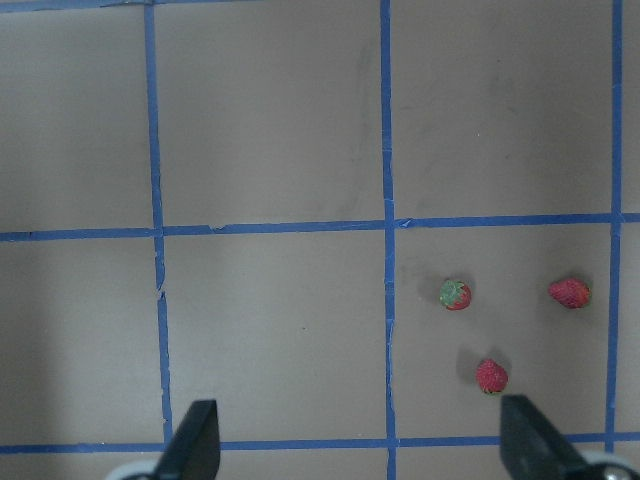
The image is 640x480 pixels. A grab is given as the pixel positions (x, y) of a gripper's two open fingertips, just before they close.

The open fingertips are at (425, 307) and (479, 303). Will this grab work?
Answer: Yes

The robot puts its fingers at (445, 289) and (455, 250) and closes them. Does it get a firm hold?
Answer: No

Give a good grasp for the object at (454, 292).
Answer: [[437, 313], [467, 273]]

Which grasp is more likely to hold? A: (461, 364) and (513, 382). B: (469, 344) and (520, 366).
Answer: A

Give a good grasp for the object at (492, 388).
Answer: [[468, 389], [505, 356]]

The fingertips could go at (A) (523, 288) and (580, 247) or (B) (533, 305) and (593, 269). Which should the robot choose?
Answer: B

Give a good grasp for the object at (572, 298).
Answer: [[556, 314], [575, 268]]

